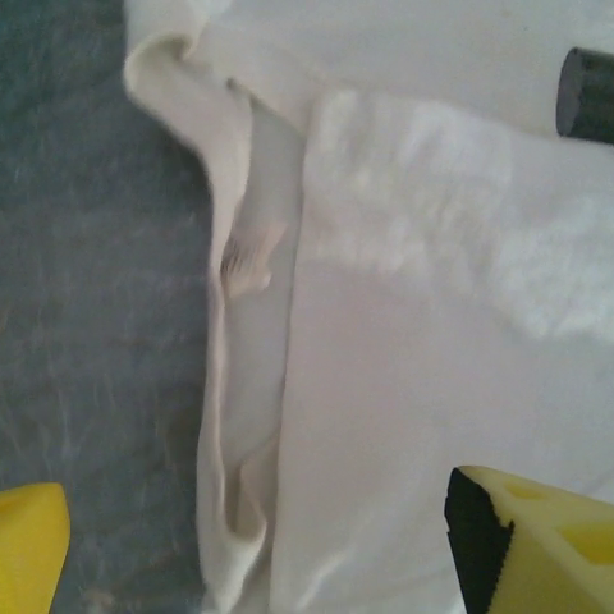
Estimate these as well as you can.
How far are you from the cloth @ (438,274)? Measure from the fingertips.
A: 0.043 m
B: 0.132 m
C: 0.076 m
B
